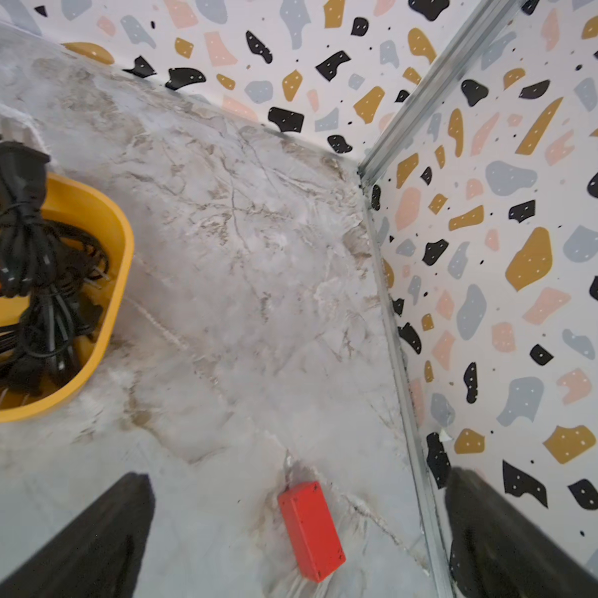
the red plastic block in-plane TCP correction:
right by 0.01 metres and down by 0.19 metres
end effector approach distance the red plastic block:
0.09 metres
